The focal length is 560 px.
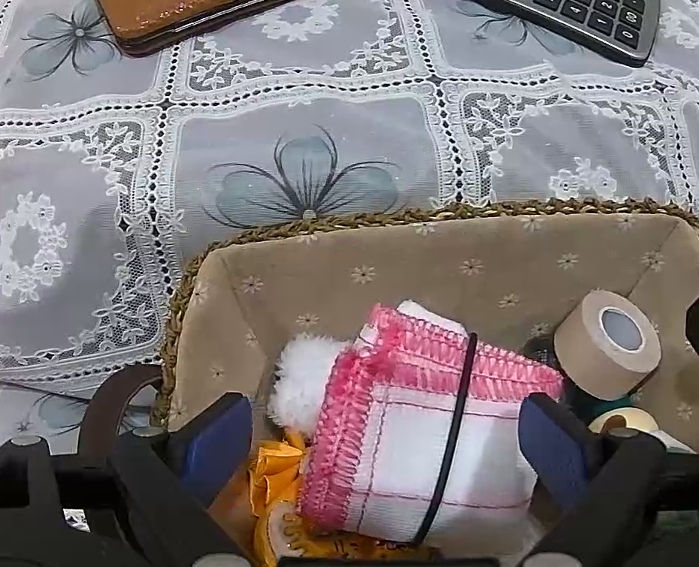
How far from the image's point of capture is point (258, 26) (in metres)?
0.268

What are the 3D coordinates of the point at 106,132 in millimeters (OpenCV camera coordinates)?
(-110, -67, 230)

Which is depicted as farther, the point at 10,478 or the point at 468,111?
the point at 468,111

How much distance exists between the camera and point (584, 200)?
0.230 meters

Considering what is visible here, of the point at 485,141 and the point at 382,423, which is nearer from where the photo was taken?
the point at 382,423

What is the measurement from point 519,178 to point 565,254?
0.040 metres

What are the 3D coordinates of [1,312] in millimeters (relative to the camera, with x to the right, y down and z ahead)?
(-150, 13, 209)

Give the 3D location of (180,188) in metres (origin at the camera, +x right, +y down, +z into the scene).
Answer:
(-0.068, -0.038, 0.216)

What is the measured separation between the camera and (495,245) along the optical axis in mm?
229

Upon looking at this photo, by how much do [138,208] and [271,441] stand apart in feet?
0.356

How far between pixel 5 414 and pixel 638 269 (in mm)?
314

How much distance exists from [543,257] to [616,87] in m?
0.105

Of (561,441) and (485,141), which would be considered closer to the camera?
(561,441)

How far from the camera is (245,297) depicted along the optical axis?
0.743 feet

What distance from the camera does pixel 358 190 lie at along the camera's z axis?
0.224 metres

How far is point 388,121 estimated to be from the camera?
23.3cm

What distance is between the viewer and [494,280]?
241 mm

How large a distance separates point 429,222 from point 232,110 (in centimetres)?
10.1

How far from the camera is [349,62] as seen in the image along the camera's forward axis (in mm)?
255

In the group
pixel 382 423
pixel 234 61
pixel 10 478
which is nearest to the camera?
pixel 10 478

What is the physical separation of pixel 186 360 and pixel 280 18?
0.609 ft

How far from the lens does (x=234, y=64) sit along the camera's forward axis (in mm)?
252

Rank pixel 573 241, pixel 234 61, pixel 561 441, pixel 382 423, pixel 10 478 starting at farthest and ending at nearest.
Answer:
1. pixel 234 61
2. pixel 573 241
3. pixel 382 423
4. pixel 561 441
5. pixel 10 478
